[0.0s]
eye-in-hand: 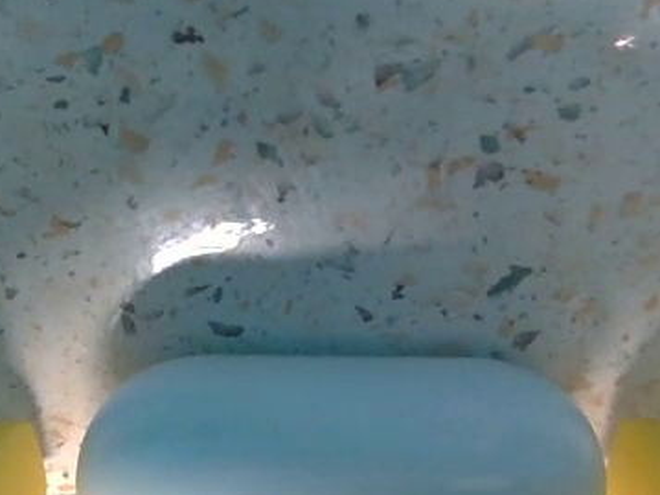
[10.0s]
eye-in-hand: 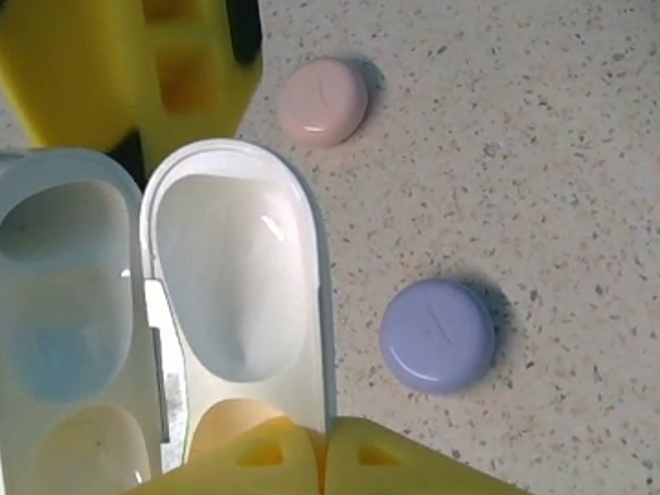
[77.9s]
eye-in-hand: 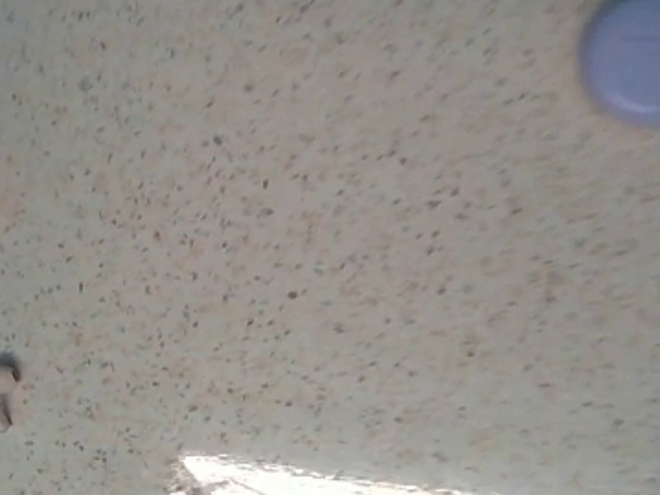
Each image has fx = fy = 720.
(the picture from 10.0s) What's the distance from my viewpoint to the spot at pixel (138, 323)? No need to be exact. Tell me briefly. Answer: Depth: 4 inches.
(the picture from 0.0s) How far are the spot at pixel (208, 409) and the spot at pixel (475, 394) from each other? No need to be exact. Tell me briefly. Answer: Approximately 1 inch.
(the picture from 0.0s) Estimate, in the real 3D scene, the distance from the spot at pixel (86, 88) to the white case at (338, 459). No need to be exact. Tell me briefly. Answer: About 2 inches apart.
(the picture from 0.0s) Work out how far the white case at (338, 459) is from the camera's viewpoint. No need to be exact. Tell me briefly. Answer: I'd say 3 inches.
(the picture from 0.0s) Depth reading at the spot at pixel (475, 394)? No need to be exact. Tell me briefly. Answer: That's 3 inches.
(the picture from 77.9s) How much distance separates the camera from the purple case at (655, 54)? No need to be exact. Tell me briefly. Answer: It's 10 inches away.
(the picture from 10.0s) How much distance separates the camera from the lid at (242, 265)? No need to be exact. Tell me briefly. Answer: It's roughly 3 inches from the lens.
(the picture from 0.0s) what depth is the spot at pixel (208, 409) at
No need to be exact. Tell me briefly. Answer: It's roughly 3 inches from the lens.
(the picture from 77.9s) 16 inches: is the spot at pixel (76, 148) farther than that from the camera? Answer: Nope
